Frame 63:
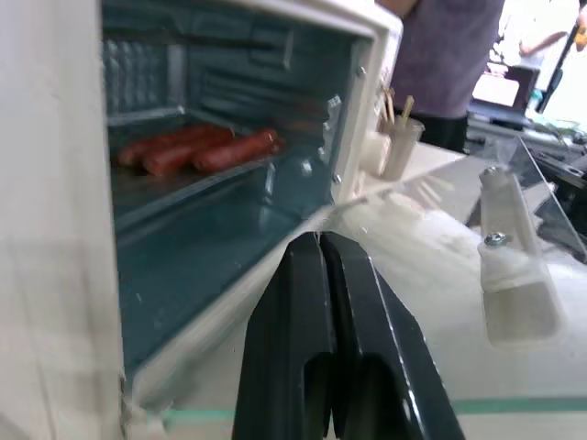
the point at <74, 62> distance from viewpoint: 11 centimetres
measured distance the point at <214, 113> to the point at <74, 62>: 35 centimetres
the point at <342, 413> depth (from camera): 6 centimetres
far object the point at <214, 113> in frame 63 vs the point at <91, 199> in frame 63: the point at <214, 113> in frame 63
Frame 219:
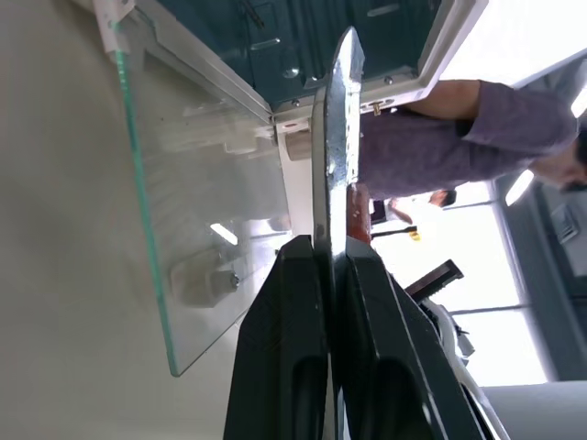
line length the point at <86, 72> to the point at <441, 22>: 26 centimetres
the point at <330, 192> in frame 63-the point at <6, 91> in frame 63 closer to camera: the point at <6, 91> in frame 63
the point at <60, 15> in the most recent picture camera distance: 13 centimetres
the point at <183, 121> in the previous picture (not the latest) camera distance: 45 centimetres
